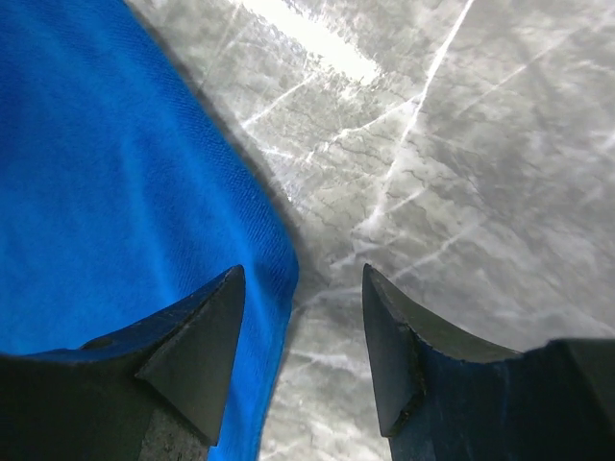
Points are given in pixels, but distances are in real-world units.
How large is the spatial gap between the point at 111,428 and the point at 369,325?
0.264 ft

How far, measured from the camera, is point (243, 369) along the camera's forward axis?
0.613 ft

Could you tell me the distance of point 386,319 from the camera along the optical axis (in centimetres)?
9.4

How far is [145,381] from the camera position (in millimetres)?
64

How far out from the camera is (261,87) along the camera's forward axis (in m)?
0.148

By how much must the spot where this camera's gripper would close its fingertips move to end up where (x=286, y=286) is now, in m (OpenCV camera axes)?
(-0.007, 0.007, 0.018)

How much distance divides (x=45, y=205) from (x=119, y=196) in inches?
1.77

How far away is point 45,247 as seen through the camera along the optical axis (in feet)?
0.649

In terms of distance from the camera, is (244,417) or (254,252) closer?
(254,252)

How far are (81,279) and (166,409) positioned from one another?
158 mm

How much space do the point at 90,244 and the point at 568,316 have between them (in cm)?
22.0

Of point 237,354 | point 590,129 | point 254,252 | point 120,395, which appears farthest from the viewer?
point 237,354

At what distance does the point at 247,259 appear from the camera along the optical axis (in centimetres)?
16.8

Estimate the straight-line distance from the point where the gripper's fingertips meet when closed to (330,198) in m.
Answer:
0.034

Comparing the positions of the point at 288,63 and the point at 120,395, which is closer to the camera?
the point at 120,395

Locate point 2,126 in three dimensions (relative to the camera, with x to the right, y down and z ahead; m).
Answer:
(-0.152, -0.050, 0.182)

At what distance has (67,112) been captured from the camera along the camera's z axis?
17.3cm

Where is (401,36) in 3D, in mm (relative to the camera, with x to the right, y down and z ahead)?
(30, -68, 132)

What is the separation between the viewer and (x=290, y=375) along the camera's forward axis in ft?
0.606

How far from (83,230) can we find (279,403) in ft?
0.437

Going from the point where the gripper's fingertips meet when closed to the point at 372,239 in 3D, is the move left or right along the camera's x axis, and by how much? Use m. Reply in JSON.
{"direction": "right", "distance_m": 0.029}

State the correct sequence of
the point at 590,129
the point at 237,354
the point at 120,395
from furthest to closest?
the point at 237,354
the point at 590,129
the point at 120,395

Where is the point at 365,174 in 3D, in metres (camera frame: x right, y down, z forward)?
(0.020, -0.022, 0.148)

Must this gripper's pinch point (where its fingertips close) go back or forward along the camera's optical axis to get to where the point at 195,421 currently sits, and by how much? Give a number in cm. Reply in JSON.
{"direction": "back", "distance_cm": 6.0}

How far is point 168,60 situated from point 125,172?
2.18 inches

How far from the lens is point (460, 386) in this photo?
4.7 centimetres

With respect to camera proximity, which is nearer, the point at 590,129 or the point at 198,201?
the point at 590,129
